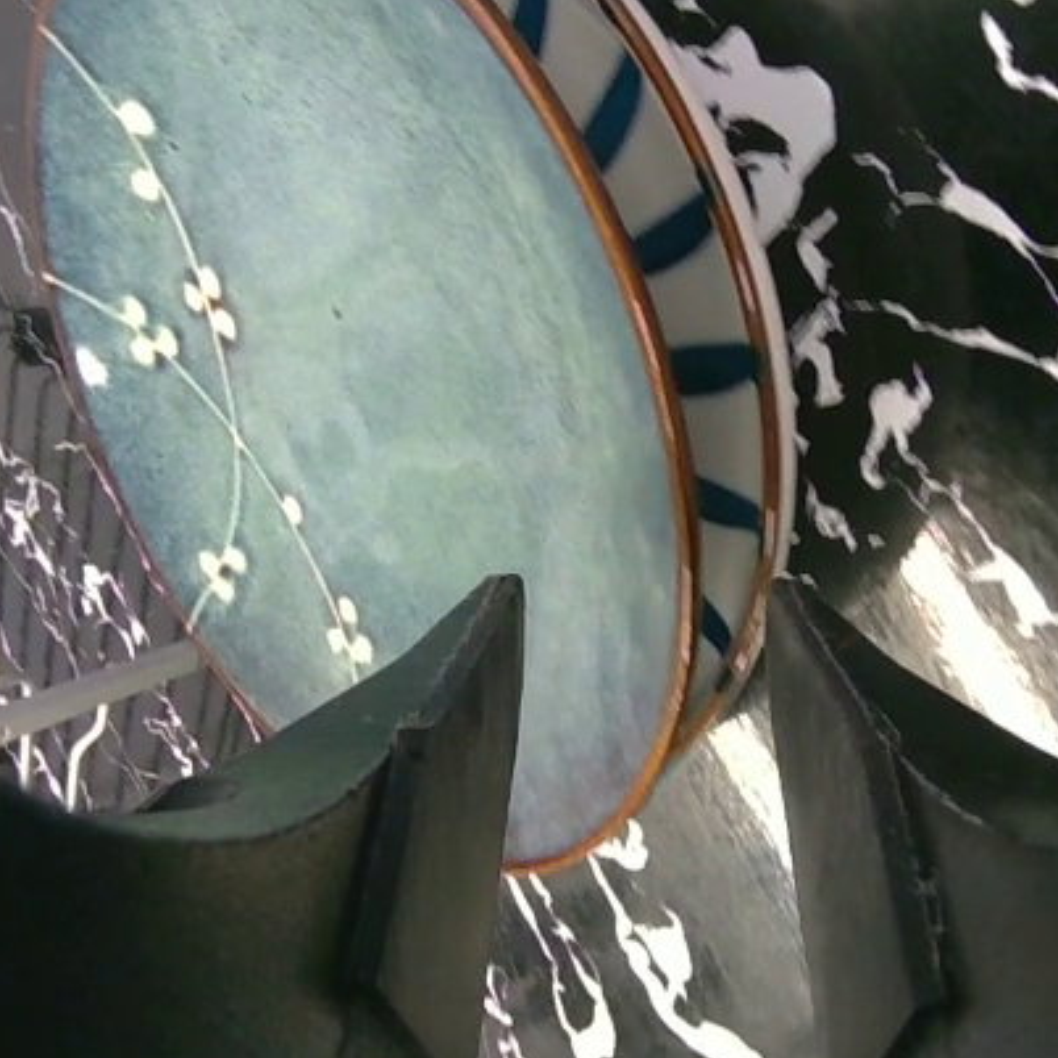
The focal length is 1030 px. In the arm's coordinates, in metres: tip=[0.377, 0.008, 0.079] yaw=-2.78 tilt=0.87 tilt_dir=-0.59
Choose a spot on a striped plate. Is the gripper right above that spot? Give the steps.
Striped plate: pixel (711, 353)
Where the gripper would land: (686, 583)
Gap right in the picture ≈ 0.004 m
Gap up in the picture ≈ 0.035 m
Picture right, in the arm's axes = (cos(yaw), sin(yaw)) = (cos(-2.78), sin(-2.78)) = (-0.935, -0.354)
Picture up, in the arm's axes = (-sin(yaw), cos(yaw)) = (0.354, -0.935)
Move = gap right × picture right + gap up × picture up = 0.004 × (-0.935, -0.354) + 0.035 × (0.354, -0.935) = (0.009, -0.034) m
Target = tip + move = (0.377, 0.008) + (0.009, -0.034) = (0.386, -0.026) m
Length of the move = √(0.009² + (-0.034)²) = 0.035 m
Lined up (within 0.02 m)? 0.035 ≥ 0.02, so no
